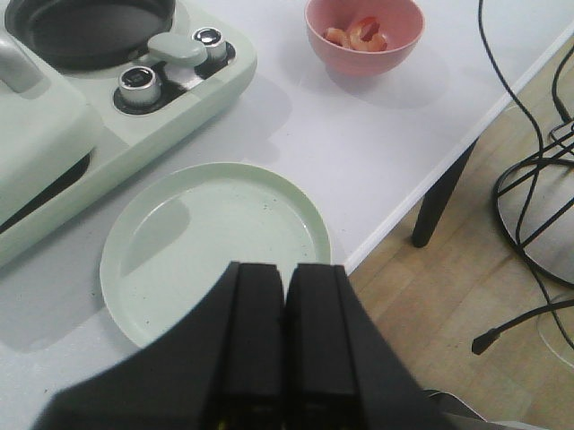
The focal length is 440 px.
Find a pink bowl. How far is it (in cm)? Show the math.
Location: (399, 17)
Edges: (308, 38), (419, 38)
Size in the image = 419 − 308 = 111 px
Actual size ≈ 12.3 cm
Distance from the camera = focal length × actual size ÷ size in the image = 440 × 12.3 ÷ 111 = 48.8 cm
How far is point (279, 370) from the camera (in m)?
0.076
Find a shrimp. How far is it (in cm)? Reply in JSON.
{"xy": [365, 38], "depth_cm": 53.8}
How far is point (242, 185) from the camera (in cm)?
41.7
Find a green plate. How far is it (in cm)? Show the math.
Location: (210, 215)
Edges: (101, 282), (308, 199)
Size in the image = √((308 − 101)² + (282 − 199)²) = 223 px
Actual size ≈ 18.2 cm
Distance from the camera = focal length × actual size ÷ size in the image = 440 × 18.2 ÷ 223 = 35.9 cm
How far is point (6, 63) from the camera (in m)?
0.307
